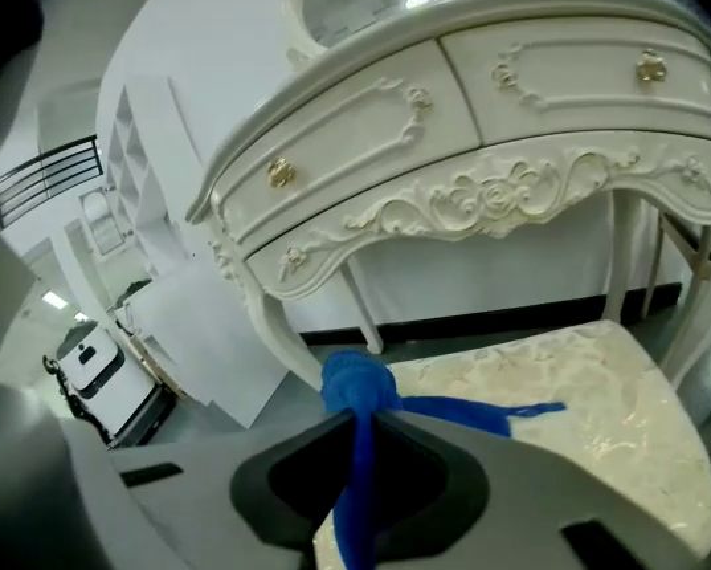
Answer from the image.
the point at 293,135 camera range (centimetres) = 19.7
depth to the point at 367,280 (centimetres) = 79.8
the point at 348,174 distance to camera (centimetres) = 20.6
